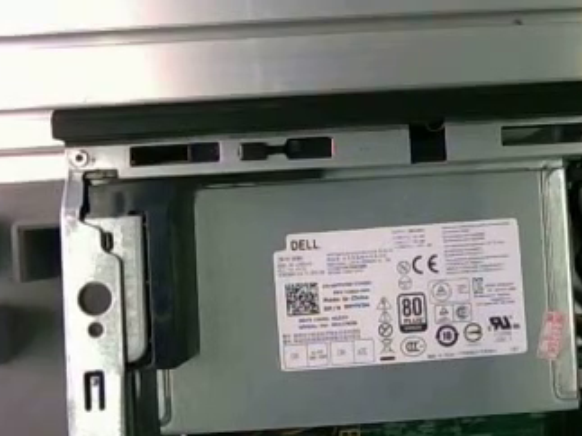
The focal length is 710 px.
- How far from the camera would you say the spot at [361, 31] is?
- Approximately 38 cm.
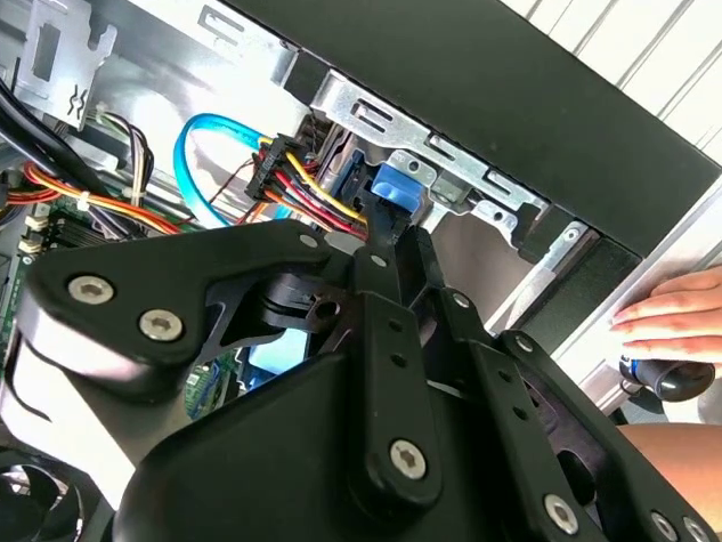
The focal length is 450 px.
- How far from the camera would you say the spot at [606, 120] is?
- Approximately 13 cm.
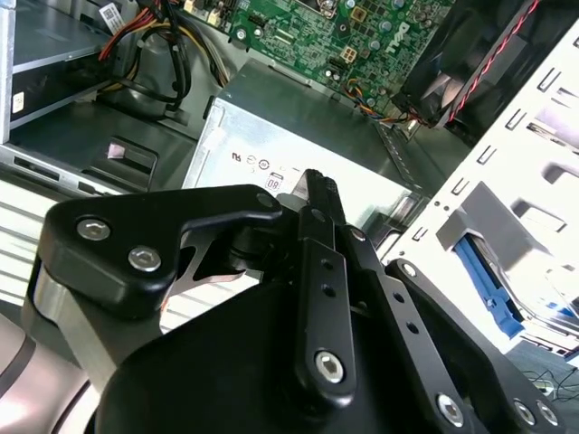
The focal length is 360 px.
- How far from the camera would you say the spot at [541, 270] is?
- Approximately 27 cm.
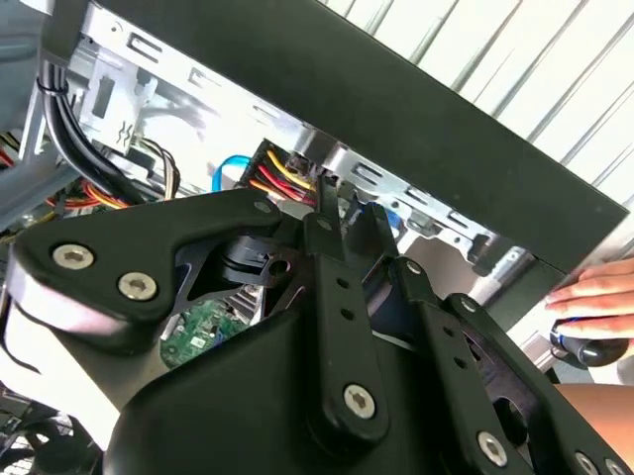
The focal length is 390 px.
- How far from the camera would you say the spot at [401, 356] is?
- Approximately 9 cm.
